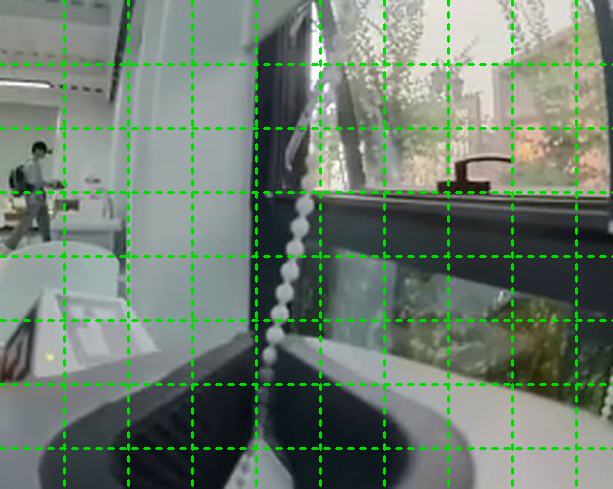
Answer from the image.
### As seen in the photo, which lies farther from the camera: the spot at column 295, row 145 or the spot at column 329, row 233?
the spot at column 295, row 145

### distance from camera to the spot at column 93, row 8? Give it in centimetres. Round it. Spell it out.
two hundred forty-five centimetres

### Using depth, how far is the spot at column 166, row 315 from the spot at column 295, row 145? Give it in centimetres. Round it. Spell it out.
fifty-one centimetres

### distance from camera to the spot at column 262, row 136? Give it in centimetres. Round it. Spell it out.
seventy-eight centimetres

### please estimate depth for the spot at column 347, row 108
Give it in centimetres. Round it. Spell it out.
eighty-three centimetres

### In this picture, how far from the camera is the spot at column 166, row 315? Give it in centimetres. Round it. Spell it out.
seventy-eight centimetres

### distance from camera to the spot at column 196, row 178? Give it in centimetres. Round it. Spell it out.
seventy-five centimetres

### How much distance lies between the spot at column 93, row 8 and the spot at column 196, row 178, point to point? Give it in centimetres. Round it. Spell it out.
three hundred twenty-four centimetres

